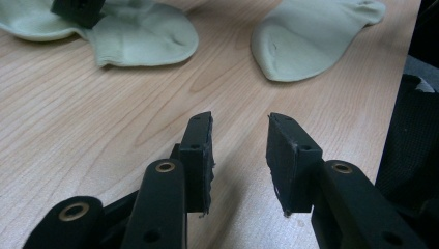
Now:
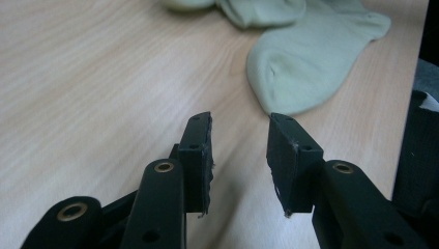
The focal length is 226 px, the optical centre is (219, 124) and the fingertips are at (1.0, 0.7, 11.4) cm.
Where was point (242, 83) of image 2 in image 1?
[247, 55]
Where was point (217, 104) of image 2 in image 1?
[225, 71]
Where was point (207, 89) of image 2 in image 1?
[215, 60]
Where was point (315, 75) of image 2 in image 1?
[314, 50]
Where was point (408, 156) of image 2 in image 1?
[401, 130]
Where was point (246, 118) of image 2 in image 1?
[250, 85]
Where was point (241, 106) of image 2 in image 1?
[246, 74]
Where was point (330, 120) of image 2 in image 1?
[327, 90]
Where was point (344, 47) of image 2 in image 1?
[341, 28]
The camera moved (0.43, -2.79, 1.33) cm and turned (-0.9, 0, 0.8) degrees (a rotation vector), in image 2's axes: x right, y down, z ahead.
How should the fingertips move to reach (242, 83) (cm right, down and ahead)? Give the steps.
In image 1: (247, 55)
Lens distortion: small
Without the rotation = (247, 55) rotated by (0.9, 0, -0.8) degrees = (246, 51)
Shift in y = 51 - 83 = -32 px
Pixels from centre = 51 - 124 = -73 px
Depth = (focal length * move down - pixels from centre * move ahead) / shift = (226 * (-2.79) - (-73) * 1.33) / (-32) = (-630.54 - (-97.09)) / (-32) = -533.45 / (-32) = 16.7 cm
Right of the camera = (x - centre x) * depth / focal length = (242 - 219) * 16.7 / 226 = 1.7 cm
Down from the camera = (y - centre y) * depth / focal length = (83 - 124) * 16.7 / 226 = -3.0 cm
Offset = (right, down, depth) - fingertips = (1.7, -3.0, 16.7) - (1.0, 0.7, 11.4) = (0.7, -3.7, 5.3) cm
Between the fingers? no
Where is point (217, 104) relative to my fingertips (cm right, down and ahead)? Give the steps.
In image 1: (225, 71)
Lens distortion: small
Without the rotation = (225, 71) rotated by (0.9, 0, -0.8) degrees = (224, 67)
Shift in y = 67 - 104 = -37 px
Pixels from centre = 67 - 124 = -57 px
Depth = (focal length * move down - pixels from centre * move ahead) / shift = (226 * (-2.79) - (-57) * 1.33) / (-37) = (-630.54 - (-75.81)) / (-37) = -554.73 / (-37) = 15.0 cm
Right of the camera = (x - centre x) * depth / focal length = (217 - 219) * 15.0 / 226 = -0.1 cm
Down from the camera = (y - centre y) * depth / focal length = (104 - 124) * 15.0 / 226 = -1.3 cm
Offset = (right, down, depth) - fingertips = (-0.1, -1.3, 15.0) - (1.0, 0.7, 11.4) = (-1.1, -2.0, 3.6) cm
Between the fingers? no
